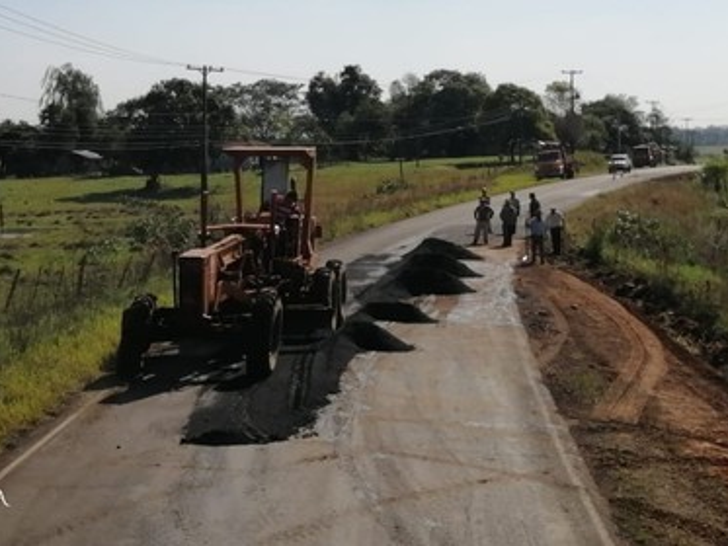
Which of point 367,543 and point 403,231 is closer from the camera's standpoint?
point 367,543

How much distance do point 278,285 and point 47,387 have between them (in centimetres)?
402

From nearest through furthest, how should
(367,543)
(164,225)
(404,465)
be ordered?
(367,543)
(404,465)
(164,225)

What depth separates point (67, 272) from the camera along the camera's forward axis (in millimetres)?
34293

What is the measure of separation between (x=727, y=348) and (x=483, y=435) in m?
6.35

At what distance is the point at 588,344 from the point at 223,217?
26609mm

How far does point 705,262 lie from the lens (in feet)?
83.3

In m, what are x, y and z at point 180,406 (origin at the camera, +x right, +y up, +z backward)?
(-2.20, -1.60, -12.42)

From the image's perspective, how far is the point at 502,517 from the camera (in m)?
8.79

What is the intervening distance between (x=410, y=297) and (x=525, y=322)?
3121mm

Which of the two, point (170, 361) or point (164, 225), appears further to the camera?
point (164, 225)

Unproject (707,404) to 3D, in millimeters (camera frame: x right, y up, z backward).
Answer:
(4348, -1668, -12955)

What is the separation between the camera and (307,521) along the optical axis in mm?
8726

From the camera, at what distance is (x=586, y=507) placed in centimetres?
901

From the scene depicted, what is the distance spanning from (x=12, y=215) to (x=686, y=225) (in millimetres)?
45105

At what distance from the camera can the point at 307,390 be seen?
42.5 ft

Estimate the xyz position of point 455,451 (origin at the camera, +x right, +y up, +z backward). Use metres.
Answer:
(0.95, -1.85, -10.67)

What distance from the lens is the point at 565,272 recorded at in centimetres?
2549

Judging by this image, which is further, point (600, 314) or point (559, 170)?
point (559, 170)

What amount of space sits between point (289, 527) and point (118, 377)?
6.06m

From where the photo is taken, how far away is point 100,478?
9935mm

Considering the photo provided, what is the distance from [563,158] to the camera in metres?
68.7

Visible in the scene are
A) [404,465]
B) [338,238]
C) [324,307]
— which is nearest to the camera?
[404,465]
